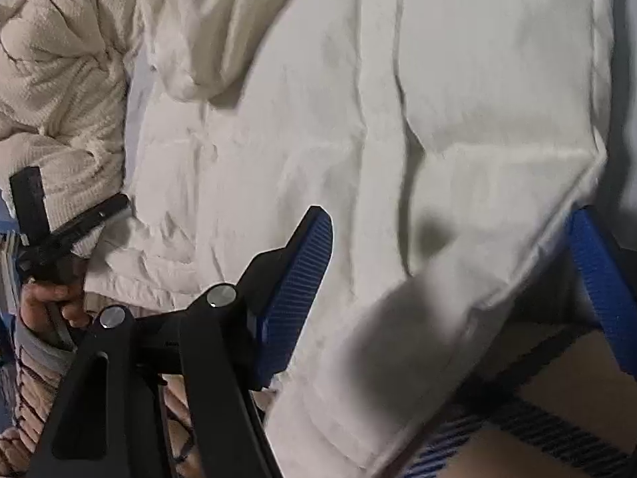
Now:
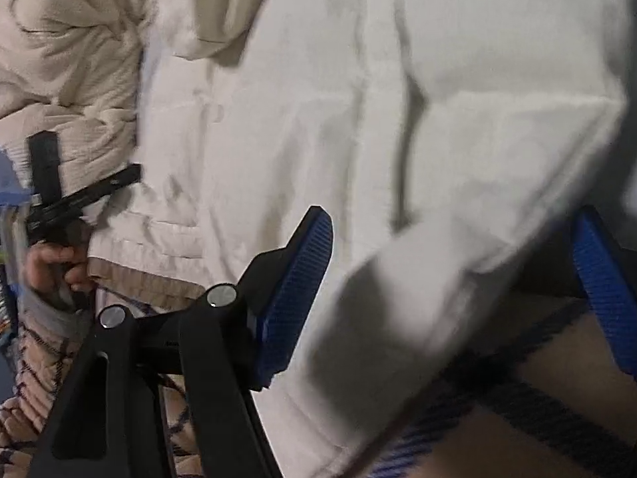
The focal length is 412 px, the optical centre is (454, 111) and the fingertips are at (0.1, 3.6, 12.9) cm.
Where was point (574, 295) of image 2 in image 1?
[567, 322]
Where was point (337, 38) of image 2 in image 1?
[335, 89]
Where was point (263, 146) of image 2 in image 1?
[262, 188]
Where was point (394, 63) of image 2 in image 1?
[392, 115]
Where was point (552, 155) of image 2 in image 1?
[543, 204]
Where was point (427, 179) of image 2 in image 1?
[428, 225]
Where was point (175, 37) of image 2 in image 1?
[171, 79]
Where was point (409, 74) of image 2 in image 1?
[407, 126]
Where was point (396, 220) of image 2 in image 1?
[400, 263]
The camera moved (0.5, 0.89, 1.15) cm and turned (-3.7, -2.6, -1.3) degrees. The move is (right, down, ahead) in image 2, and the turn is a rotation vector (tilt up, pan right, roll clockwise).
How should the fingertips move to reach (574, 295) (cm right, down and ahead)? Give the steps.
Same point in image 1: (567, 322)
Lens distortion: too large to triangulate
Estimated depth ≈ 13.3 cm
Right of the camera ≈ 4.3 cm
Down from the camera ≈ 6.6 cm
Offset = (right, down, depth) - fingertips = (4.3, 6.6, 13.3) - (0.1, 3.6, 12.9) = (4.2, 3.0, 0.4) cm
Between the fingers? no
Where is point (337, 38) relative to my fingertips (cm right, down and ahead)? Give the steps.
Same point in image 1: (335, 89)
Lens distortion: too large to triangulate
Estimated depth ≈ 17.4 cm
Right of the camera ≈ -5.1 cm
Down from the camera ≈ -3.2 cm
Offset = (right, down, depth) - fingertips = (-5.1, -3.2, 17.4) - (0.1, 3.6, 12.9) = (-5.2, -6.8, 4.5) cm
Between the fingers? no
